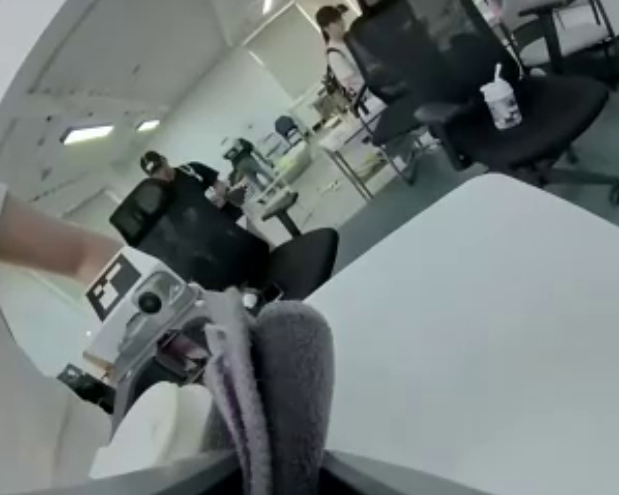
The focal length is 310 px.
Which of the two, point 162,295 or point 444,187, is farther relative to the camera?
point 444,187

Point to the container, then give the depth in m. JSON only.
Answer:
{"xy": [154, 431], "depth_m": 0.101}

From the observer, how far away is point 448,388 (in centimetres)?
23.3

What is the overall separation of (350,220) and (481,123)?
1.34 metres

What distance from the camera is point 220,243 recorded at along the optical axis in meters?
1.40

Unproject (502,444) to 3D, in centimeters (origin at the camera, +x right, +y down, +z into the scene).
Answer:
(13.8, 13.1, 17.4)

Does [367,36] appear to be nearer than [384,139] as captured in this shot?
Yes

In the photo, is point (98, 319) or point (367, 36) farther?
point (367, 36)

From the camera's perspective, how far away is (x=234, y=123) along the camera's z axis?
541.3 centimetres

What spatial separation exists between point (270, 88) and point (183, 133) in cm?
182.0

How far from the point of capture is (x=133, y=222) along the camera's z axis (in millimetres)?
1273

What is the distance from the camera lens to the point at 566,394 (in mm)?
168

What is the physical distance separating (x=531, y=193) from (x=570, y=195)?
1186 millimetres

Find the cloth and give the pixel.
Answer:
(274, 467)

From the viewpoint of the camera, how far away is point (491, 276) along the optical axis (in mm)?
283

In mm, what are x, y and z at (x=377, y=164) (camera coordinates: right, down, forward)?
(487, -597, 2243)

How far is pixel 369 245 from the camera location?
1.93 metres

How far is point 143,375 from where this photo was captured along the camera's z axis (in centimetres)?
19.2

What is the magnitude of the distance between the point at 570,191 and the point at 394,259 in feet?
4.24
